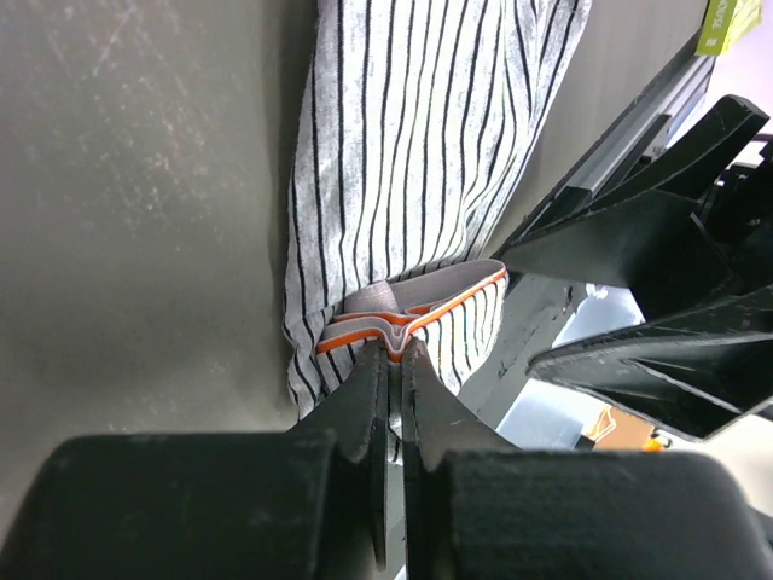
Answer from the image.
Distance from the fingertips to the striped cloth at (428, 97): 7.6 centimetres.
